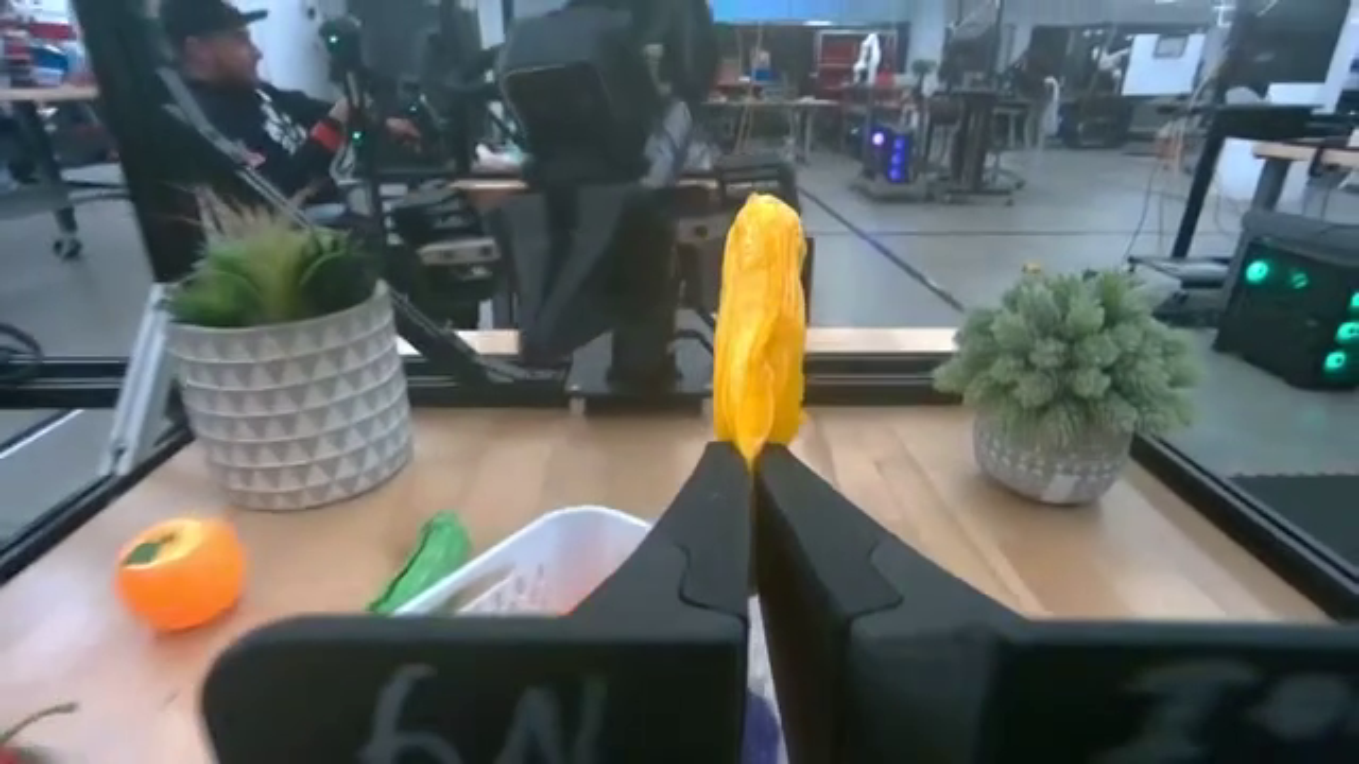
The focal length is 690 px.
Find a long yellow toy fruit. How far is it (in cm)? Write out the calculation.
Position in the image: (761, 310)
Edge pixels: (717, 326), (806, 330)
Apparent span = √((806 − 717)² + (330 − 326)²) = 89 px
Real span ≈ 1.6 cm
Depth = focal length × real span / apparent span = 690 × 1.6 / 89 = 12.4 cm
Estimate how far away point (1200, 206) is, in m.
3.984
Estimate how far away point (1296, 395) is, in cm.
271.7
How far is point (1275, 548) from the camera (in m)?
0.391
